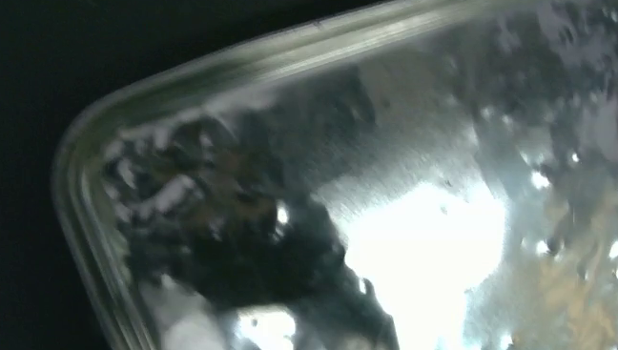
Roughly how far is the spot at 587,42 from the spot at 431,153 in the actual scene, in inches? approximately 2.4 inches
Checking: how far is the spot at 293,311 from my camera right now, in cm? approximately 11.7 centimeters
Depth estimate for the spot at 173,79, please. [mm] approximately 96 millimeters
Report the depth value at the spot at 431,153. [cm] approximately 12.2 centimeters
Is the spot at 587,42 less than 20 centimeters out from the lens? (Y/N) Y
